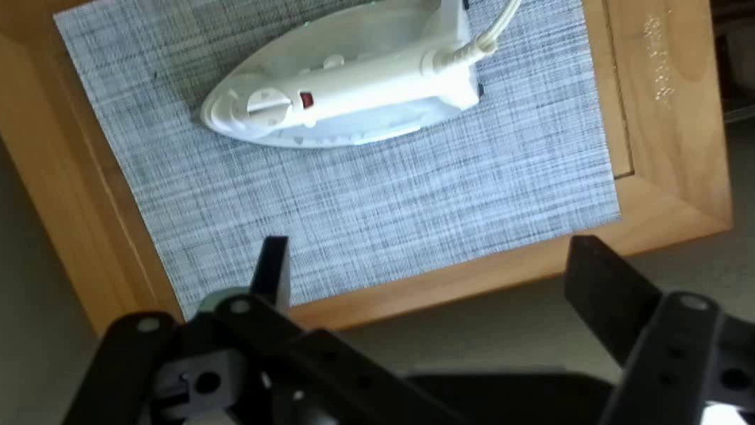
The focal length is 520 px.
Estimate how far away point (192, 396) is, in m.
0.112
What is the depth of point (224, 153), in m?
0.487
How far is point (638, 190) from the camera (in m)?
0.474
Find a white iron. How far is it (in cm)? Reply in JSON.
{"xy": [362, 78], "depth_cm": 33.6}
